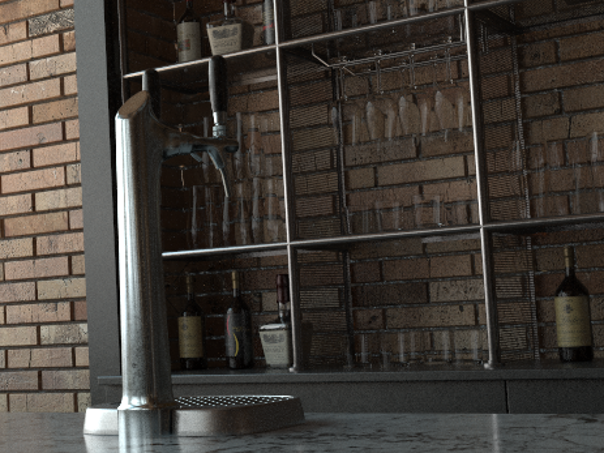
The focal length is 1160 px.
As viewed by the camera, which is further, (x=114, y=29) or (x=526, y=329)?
(x=114, y=29)

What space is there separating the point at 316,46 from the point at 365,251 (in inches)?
25.3

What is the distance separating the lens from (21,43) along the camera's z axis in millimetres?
3755

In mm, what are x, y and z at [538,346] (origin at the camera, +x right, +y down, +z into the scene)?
(650, 333, 3297)

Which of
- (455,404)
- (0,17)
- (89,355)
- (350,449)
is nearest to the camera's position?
(350,449)

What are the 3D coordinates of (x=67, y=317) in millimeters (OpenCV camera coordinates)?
(-743, 290, 3614)

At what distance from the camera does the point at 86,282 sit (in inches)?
141

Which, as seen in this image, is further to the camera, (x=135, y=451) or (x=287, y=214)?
(x=287, y=214)

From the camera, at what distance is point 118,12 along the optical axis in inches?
142

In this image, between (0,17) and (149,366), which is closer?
(149,366)

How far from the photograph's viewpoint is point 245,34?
355 centimetres

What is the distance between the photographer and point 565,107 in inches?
130

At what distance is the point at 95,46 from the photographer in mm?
3590

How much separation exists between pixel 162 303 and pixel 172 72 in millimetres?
2161

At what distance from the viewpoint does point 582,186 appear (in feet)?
10.2

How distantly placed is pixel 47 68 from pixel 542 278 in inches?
65.8

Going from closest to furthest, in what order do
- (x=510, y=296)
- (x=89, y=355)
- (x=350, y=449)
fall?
(x=350, y=449) → (x=510, y=296) → (x=89, y=355)

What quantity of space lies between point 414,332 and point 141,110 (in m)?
1.95

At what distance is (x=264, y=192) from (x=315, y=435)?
6.69 feet

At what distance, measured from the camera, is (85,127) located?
360 centimetres

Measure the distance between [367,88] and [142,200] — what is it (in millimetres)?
1995

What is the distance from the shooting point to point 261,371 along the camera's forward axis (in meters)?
3.29

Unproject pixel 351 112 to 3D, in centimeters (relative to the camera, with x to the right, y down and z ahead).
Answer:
(14, -32, 326)
